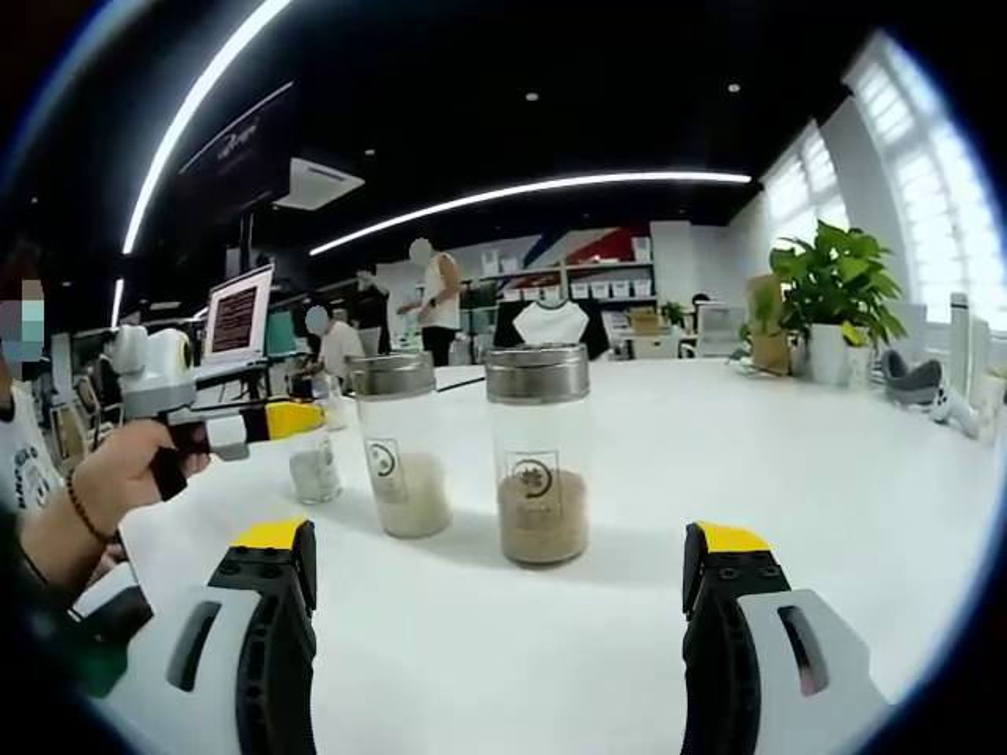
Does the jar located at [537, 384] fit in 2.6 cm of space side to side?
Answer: No.
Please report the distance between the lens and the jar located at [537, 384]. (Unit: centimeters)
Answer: 14.6 cm.
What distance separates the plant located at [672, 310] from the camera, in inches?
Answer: 110.5 in.
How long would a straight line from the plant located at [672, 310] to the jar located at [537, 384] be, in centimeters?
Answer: 317.6 cm.
